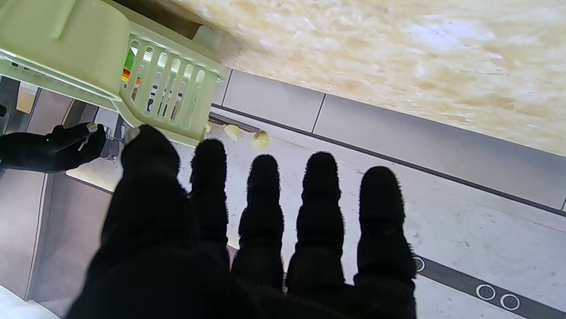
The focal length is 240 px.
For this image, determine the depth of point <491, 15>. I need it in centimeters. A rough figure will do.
~18 cm.
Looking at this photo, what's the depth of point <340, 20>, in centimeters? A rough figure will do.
~26 cm.
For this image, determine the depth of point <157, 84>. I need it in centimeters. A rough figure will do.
~37 cm.
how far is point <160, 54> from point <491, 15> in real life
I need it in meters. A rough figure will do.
~0.38 m.
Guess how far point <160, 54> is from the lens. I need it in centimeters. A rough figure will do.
~36 cm.
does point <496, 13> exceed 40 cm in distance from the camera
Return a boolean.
False
